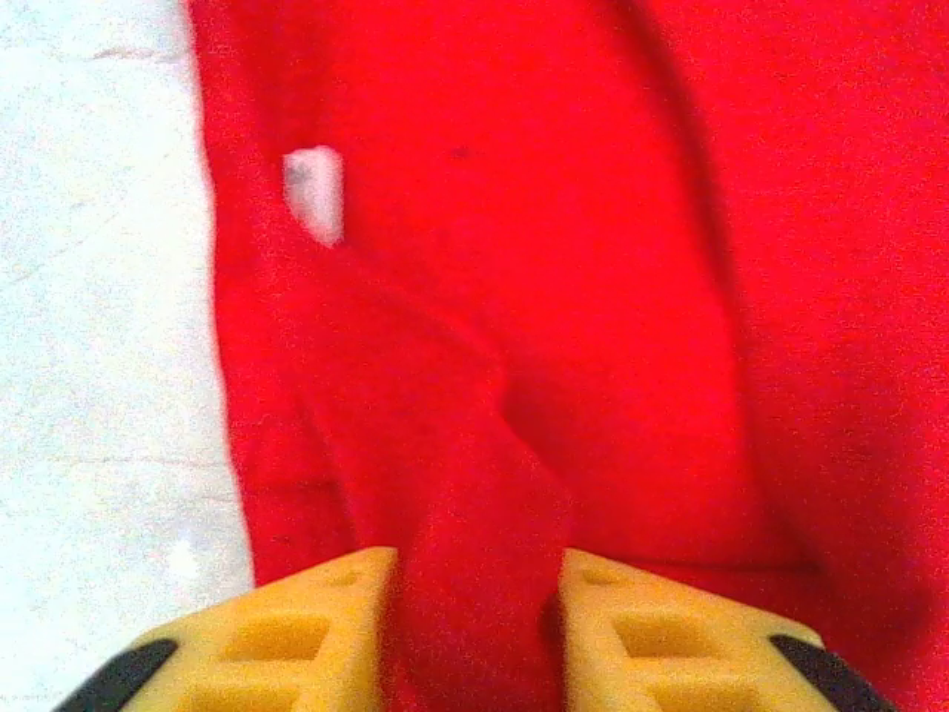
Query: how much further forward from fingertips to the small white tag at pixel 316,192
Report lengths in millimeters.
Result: 50 mm
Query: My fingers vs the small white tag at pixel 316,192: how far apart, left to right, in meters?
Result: left 0.030 m
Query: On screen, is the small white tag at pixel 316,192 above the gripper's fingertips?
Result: yes
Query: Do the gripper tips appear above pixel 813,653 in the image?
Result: yes
